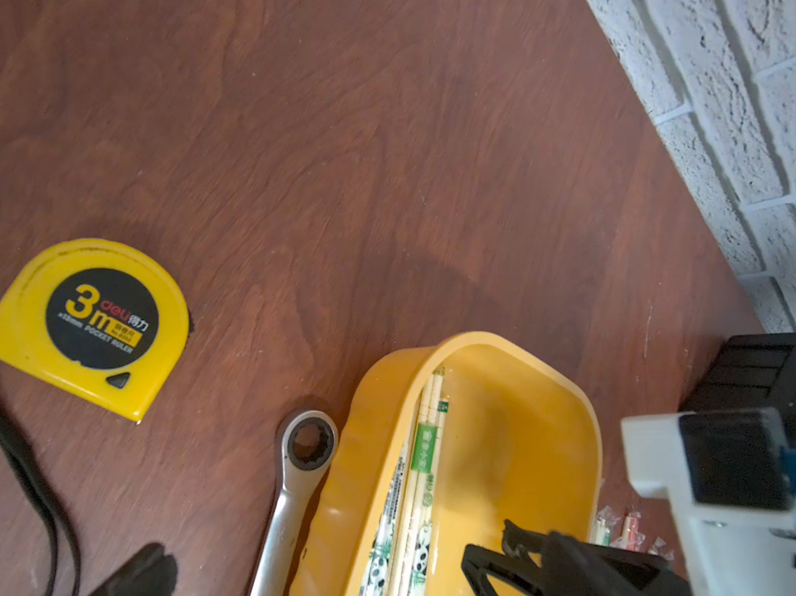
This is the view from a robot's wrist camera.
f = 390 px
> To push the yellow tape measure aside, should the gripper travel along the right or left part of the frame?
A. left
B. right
A
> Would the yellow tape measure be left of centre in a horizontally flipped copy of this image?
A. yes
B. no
B
